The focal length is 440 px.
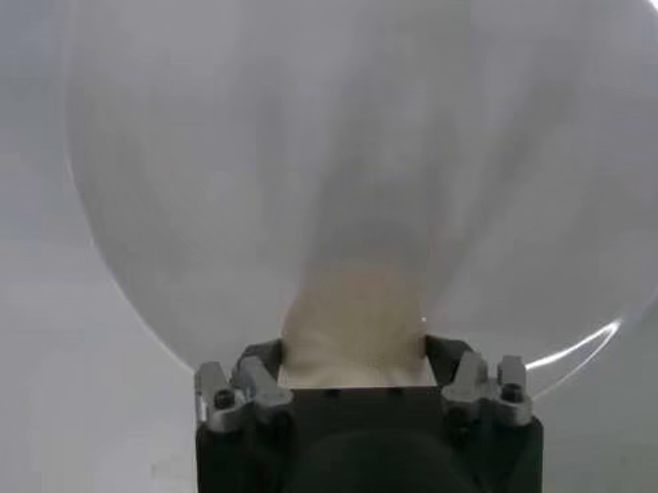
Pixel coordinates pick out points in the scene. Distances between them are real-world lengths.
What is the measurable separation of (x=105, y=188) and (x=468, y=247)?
193 millimetres

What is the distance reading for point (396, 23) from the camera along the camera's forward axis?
8.75 inches

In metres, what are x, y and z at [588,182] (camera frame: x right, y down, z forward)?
(0.142, -0.035, 0.235)

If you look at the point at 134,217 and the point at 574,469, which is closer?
the point at 134,217

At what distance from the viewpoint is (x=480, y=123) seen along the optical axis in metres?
0.232

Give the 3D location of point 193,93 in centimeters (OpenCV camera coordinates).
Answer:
(-6.8, -7.7, 22.5)

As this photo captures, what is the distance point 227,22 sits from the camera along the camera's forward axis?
219mm

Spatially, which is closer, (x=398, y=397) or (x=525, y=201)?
(x=398, y=397)

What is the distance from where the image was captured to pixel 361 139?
23.5 centimetres

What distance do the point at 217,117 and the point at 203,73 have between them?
0.022 meters

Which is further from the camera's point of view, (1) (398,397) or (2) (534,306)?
(2) (534,306)

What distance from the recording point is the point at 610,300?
0.244m

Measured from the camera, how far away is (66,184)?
24.1cm

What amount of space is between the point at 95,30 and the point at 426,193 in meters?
0.178

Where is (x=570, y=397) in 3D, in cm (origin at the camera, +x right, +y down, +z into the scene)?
(15.0, 9.4, 26.5)

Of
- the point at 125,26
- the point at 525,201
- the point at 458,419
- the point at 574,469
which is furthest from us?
the point at 574,469

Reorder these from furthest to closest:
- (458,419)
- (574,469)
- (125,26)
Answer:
(574,469), (125,26), (458,419)

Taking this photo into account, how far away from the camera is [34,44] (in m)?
0.228

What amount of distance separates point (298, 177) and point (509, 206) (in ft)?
0.385

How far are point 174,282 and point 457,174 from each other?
0.163 metres

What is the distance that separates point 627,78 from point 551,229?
3.34 inches

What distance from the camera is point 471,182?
0.239 meters

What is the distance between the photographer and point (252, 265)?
9.68 inches
